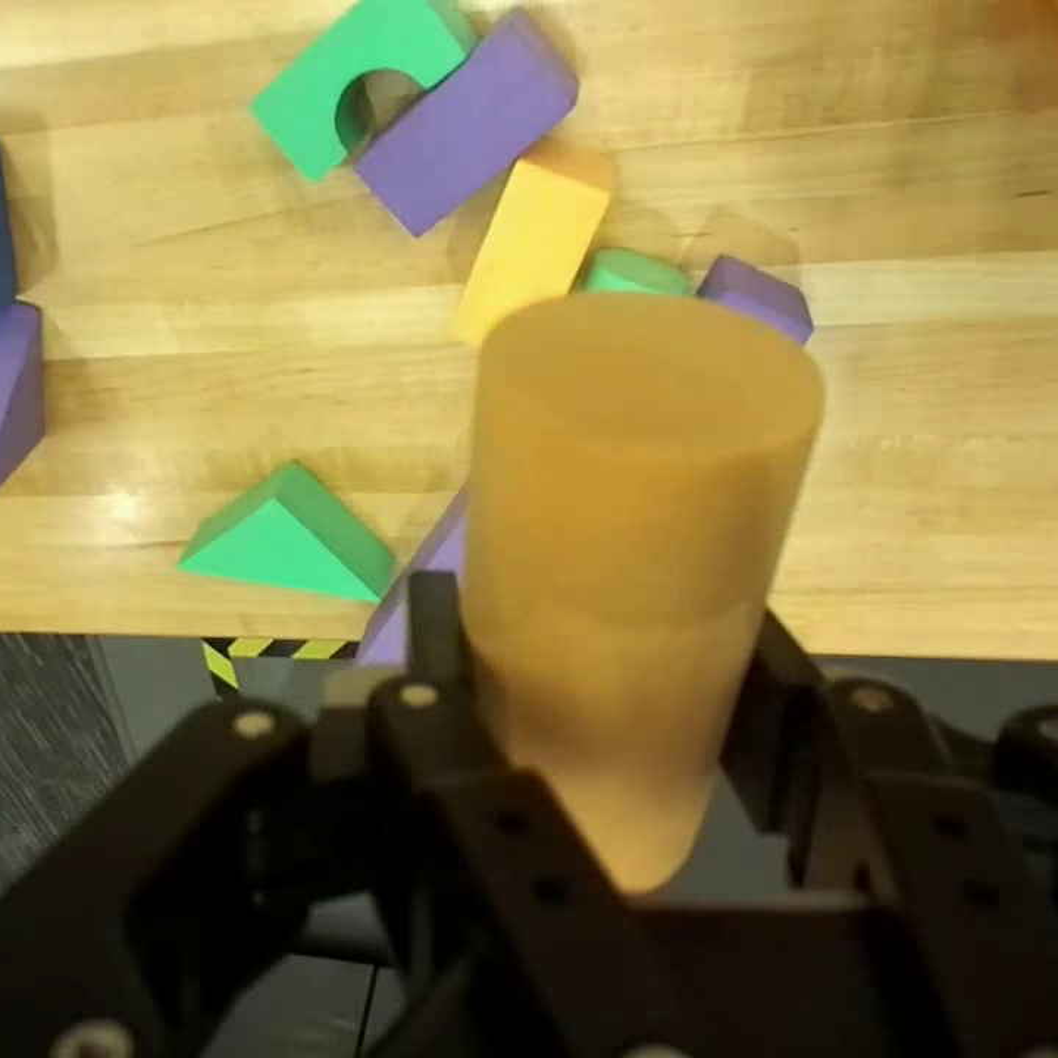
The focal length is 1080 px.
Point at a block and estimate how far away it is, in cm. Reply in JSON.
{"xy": [645, 542], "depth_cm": 11.6}
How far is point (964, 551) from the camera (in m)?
0.494
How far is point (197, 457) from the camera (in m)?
0.540
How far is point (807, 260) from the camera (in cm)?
42.9
